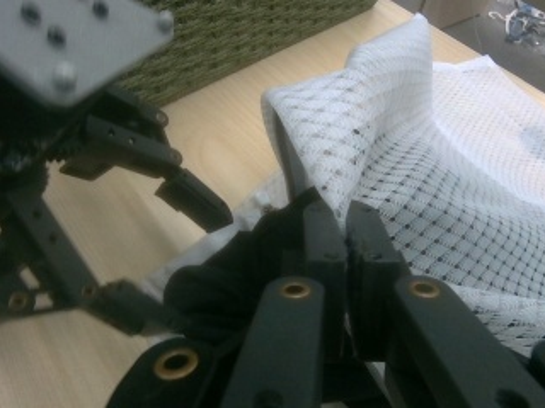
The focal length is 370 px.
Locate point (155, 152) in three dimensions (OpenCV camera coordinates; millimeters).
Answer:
(-56, -25, 183)

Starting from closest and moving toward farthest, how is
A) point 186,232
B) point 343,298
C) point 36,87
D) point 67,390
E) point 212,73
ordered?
point 343,298, point 36,87, point 67,390, point 186,232, point 212,73

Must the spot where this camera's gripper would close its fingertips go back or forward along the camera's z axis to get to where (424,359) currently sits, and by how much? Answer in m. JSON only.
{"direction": "back", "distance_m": 0.055}

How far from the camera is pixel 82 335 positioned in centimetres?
21.1

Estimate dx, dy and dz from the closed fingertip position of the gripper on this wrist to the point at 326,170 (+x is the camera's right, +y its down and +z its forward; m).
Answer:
(0.000, -0.019, 0.009)

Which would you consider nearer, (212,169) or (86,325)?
(86,325)

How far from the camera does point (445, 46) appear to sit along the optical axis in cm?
40.1

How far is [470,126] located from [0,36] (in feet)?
1.117

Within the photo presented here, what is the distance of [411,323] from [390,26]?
440 mm

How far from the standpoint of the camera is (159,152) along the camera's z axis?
18.5 cm

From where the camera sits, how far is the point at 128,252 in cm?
24.0

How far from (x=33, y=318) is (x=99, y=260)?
4.5 cm

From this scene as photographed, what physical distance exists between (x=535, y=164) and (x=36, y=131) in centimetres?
35.5

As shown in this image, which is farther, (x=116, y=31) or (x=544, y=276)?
(x=544, y=276)

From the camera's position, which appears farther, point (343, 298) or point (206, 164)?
point (206, 164)

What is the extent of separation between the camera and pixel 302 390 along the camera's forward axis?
4.8 centimetres

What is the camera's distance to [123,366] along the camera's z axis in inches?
7.94

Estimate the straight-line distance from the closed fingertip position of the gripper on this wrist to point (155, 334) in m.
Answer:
0.095

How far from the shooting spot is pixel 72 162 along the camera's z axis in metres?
0.174

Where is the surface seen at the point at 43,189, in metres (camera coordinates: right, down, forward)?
(-0.085, -0.005, 0.144)

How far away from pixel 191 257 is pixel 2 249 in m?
0.117

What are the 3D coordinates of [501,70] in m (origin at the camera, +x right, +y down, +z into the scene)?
(0.247, -0.145, 0.378)

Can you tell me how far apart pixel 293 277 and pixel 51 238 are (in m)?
0.106

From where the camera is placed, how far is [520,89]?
361mm

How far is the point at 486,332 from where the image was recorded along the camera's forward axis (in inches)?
2.23

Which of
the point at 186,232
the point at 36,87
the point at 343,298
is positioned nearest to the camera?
the point at 343,298

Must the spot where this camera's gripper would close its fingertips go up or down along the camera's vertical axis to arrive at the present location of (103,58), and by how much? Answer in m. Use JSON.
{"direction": "up", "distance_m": 0.055}
